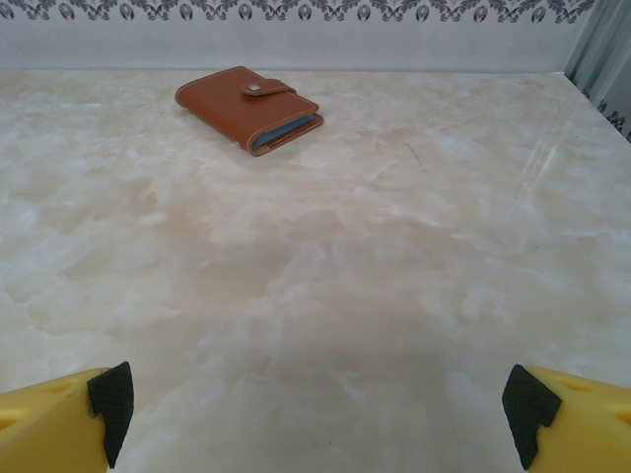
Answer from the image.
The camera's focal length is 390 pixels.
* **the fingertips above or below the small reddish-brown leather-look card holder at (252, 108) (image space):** below
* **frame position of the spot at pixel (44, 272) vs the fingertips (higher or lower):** higher
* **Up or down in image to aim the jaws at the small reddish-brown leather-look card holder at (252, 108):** up
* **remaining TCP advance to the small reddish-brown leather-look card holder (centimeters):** 25
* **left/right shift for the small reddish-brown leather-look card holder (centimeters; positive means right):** -5
